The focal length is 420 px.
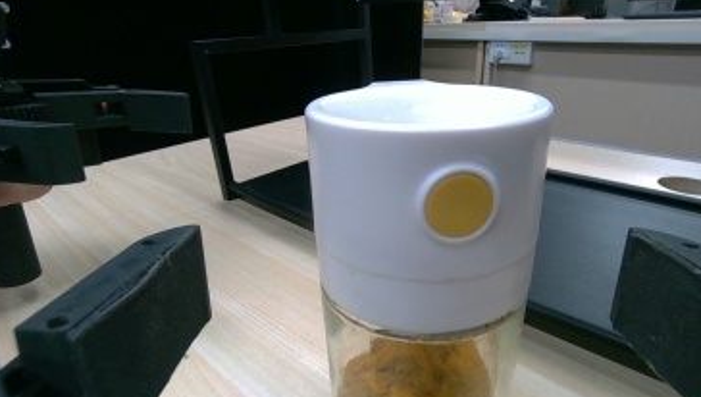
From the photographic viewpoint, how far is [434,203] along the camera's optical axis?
0.284ft

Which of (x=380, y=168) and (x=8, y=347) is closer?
(x=380, y=168)

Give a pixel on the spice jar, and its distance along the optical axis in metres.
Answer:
[428,268], 0.093 metres

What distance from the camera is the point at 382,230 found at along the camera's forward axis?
0.092 m

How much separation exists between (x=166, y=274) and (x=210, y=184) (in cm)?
39.3

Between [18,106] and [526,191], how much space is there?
0.817 ft

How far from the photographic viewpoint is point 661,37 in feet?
4.193

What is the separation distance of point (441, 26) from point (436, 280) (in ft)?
6.268

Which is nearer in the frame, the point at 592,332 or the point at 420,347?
the point at 420,347

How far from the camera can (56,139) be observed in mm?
173

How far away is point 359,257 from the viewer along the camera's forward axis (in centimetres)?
9.7

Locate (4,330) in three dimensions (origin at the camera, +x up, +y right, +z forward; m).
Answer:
(-0.078, -0.203, 0.252)

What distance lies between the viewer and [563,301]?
0.238m

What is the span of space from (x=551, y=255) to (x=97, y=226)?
37.0 centimetres

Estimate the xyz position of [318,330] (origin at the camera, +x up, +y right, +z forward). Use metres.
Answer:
(-0.073, -0.017, 0.232)

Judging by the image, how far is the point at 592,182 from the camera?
38.7 cm

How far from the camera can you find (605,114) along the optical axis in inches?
58.30

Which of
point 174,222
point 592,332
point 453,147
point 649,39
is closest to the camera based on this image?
point 453,147
